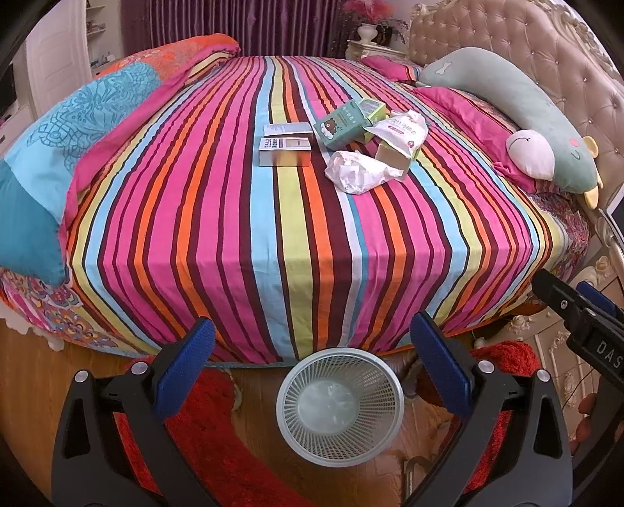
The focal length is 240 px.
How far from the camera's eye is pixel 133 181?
31.0 centimetres

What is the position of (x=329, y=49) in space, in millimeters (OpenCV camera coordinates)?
(210, -2347, 2016)

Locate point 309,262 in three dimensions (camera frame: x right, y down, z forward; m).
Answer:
(-0.003, 0.011, 0.273)

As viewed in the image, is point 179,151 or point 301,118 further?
point 301,118

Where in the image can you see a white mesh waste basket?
(339, 401)

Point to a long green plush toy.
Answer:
[520,92]

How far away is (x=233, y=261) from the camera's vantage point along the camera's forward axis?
261 millimetres

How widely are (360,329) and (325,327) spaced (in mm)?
64

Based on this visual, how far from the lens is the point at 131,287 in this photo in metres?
0.254

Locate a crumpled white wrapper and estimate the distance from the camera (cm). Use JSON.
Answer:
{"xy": [359, 171], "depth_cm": 31.1}

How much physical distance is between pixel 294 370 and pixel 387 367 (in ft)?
0.612

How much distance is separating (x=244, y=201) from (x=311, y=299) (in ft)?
0.507

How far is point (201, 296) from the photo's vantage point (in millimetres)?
278

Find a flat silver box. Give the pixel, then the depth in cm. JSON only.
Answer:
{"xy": [282, 150], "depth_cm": 32.5}

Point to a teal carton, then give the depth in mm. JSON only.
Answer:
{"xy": [339, 127], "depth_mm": 344}

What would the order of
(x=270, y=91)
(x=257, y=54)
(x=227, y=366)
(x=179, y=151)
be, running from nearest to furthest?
1. (x=179, y=151)
2. (x=227, y=366)
3. (x=270, y=91)
4. (x=257, y=54)

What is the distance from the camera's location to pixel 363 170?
0.309 meters

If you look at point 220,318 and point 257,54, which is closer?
point 220,318

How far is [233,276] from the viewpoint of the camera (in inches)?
10.52

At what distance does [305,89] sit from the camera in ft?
2.019

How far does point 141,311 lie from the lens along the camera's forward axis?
0.285 m

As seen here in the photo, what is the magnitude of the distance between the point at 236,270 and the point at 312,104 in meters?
0.480

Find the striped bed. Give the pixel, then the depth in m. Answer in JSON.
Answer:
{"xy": [296, 233], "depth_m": 0.283}
